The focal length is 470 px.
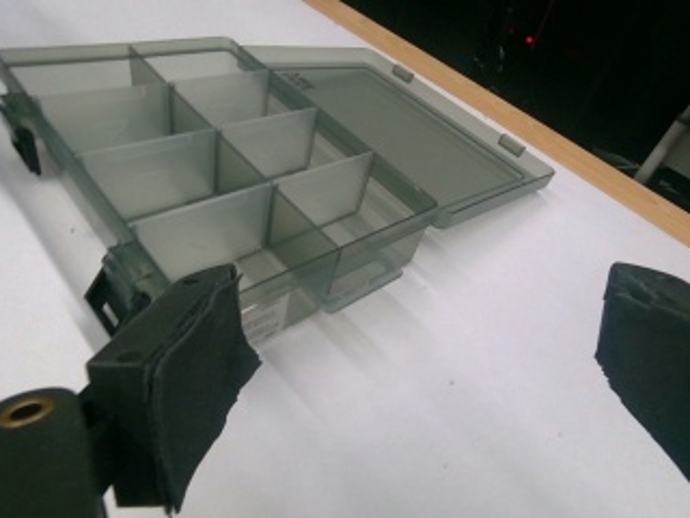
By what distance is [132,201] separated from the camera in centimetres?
23.0

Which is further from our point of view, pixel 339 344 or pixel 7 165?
pixel 7 165

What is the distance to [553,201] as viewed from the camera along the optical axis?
32.8cm

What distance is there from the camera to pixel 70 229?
0.227 metres

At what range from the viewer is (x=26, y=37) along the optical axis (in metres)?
0.343

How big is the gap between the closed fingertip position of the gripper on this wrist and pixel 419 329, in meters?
0.116

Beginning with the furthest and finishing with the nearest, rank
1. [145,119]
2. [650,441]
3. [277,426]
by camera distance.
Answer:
[145,119], [650,441], [277,426]

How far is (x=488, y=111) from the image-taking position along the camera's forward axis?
0.465 meters

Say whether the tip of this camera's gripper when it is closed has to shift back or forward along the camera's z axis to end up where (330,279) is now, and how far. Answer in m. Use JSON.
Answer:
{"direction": "forward", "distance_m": 0.077}

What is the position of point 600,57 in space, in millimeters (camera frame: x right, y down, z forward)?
(853, -673, 1497)

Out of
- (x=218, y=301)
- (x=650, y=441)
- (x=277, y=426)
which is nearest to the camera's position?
(x=218, y=301)

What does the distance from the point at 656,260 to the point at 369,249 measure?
0.227 meters

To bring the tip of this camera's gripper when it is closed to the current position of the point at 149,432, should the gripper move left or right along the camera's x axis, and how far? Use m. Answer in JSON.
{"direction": "left", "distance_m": 0.043}

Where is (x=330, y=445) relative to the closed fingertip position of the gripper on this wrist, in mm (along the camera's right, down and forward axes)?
(-22, 61, 65)

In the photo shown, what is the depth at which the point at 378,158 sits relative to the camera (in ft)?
0.811

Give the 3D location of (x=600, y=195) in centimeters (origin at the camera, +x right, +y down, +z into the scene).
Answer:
(19.8, -4.9, 34.8)

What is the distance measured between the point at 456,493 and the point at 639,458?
9.1cm

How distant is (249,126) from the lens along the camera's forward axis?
24.6cm

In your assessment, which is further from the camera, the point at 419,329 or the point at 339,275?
the point at 419,329

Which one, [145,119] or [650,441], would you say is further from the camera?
[145,119]

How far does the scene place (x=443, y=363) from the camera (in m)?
0.212

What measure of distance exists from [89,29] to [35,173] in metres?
0.191

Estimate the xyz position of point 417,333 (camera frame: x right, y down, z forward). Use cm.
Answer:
(3.5, 3.5, 22.1)

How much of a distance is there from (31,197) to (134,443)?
0.717ft

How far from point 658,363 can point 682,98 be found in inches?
66.12

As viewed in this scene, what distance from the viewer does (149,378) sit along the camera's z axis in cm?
6.3

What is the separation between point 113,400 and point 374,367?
149mm
